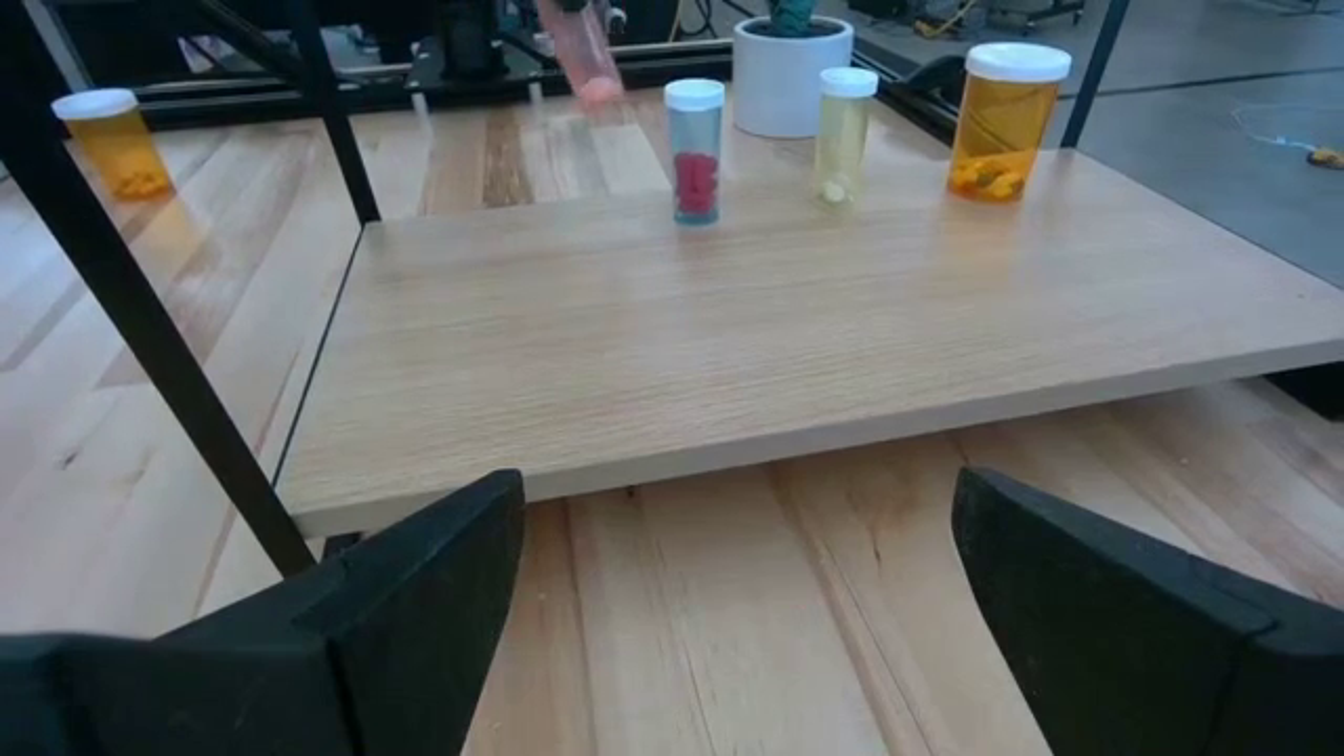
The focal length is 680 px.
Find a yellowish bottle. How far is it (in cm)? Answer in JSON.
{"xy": [845, 133], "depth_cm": 34.1}
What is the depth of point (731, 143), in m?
0.580
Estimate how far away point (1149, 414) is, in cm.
30.0
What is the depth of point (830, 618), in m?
0.227
